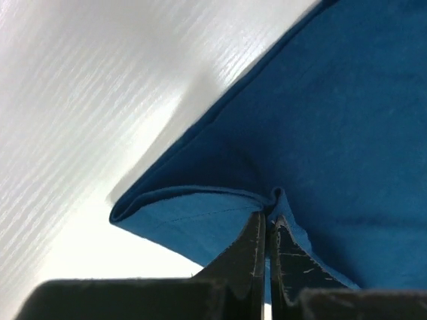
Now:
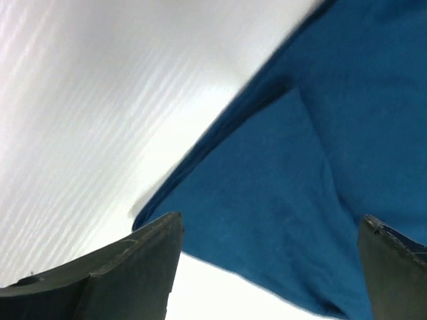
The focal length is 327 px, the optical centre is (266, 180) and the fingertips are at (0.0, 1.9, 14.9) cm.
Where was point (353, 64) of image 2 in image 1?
[367, 56]
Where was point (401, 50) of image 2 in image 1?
[419, 45]
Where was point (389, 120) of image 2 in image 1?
[396, 119]
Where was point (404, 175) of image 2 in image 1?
[400, 177]
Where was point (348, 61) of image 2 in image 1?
[362, 52]
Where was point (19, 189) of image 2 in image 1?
out of view
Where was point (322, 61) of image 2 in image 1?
[335, 50]
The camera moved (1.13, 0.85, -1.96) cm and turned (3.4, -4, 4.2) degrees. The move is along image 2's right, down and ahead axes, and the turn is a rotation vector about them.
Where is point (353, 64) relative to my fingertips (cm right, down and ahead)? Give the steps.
Match in image 1: (367, 56)
Lens distortion: small
With the camera's turn undone = (367, 56) rotated by (-3.4, 4, -4.2) degrees = (381, 67)
Disparity in x = 381 - 353 = 28 px
Pixels from centre = 381 - 266 = 115 px
Depth = (focal length * move right - pixels from centre * move ahead) / disparity = (327 * 1.13 - 115 * (-1.96)) / 28 = (369.51 - (-225.4)) / 28 = 594.91 / 28 = 21.2 cm
Right of the camera = (x - centre x) * depth / focal length = (353 - 266) * 21.2 / 327 = 5.6 cm
Down from the camera = (y - centre y) * depth / focal length = (64 - 180) * 21.2 / 327 = -7.5 cm
Offset = (right, down, depth) - fingertips = (5.6, -7.5, 21.2) - (0.0, 1.9, 14.9) = (5.6, -9.4, 6.3) cm
Between the fingers? no
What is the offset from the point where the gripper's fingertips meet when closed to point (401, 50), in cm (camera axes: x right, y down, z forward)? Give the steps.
Match in image 1: (419, 45)
Lens distortion: small
With the camera's turn undone = (419, 45) rotated by (-3.4, 4, -4.2) degrees = (434, 51)
Disparity in x = 434 - 401 = 33 px
Pixels from centre = 434 - 266 = 168 px
Depth = (focal length * move right - pixels from centre * move ahead) / disparity = (327 * 1.13 - 168 * (-1.96)) / 33 = (369.51 - (-329.28)) / 33 = 698.79 / 33 = 21.2 cm
Right of the camera = (x - centre x) * depth / focal length = (401 - 266) * 21.2 / 327 = 8.8 cm
Down from the camera = (y - centre y) * depth / focal length = (50 - 180) * 21.2 / 327 = -8.4 cm
Offset = (right, down, depth) - fingertips = (8.8, -8.4, 21.2) - (0.0, 1.9, 14.9) = (8.8, -10.3, 6.3) cm
Between the fingers? no
